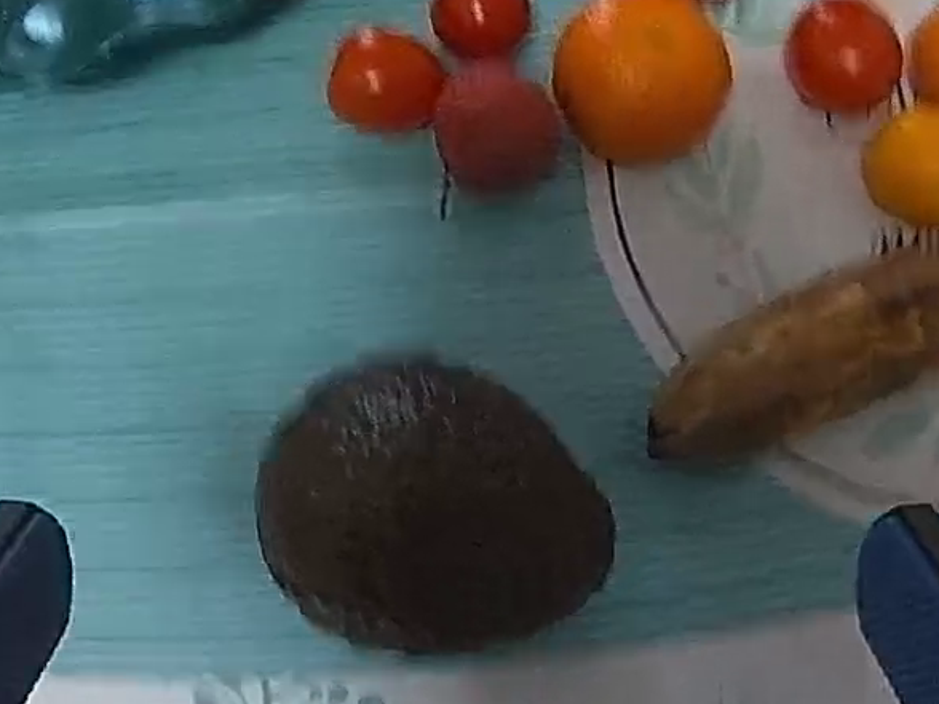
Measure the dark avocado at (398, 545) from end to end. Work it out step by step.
True span ~ 5.9 cm
Opposite edges: (318, 626), (534, 409)
Span in the image = sqrt((534 - 318)**2 + (626 - 409)**2) = 306 px
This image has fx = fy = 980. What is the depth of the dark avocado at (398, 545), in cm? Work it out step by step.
Depth = focal length * true span / span in the image = 980 * 5.9 / 306 = 18.9 cm
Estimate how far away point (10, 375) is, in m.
0.230
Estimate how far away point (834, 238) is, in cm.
25.1
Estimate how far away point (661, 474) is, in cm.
22.6
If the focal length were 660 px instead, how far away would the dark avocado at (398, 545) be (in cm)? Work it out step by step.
Depth = focal length * true span / span in the image = 660 * 5.9 / 306 = 12.7 cm
